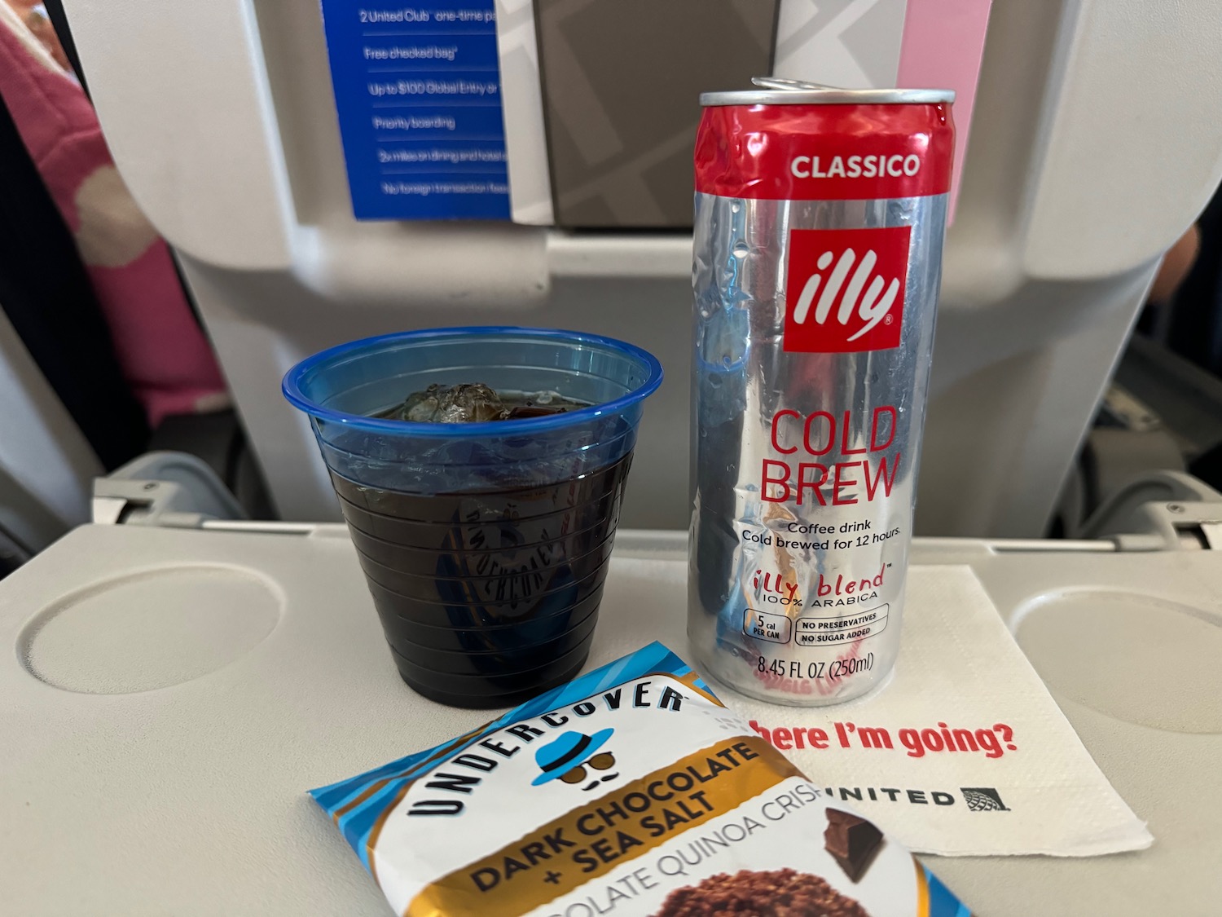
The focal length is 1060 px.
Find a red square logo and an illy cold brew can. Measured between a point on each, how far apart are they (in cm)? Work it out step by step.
Red square logo: at (846, 290), depth: about 21.9 cm
Illy cold brew can: at (811, 379), depth: about 22.8 cm
Gap in the image plane: about 1.9 cm
Depth gap = 22.8 - 21.9 = 0.9 cm
Distance = sqrt(gap in the image plane^2 + depth gap^2) = sqrt(1.9^2 + 0.9^2) = 2.1 cm
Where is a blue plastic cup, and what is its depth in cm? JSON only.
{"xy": [481, 496], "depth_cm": 23.5}
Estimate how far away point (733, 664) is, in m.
0.262
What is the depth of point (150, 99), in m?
0.292
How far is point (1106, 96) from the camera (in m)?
0.278
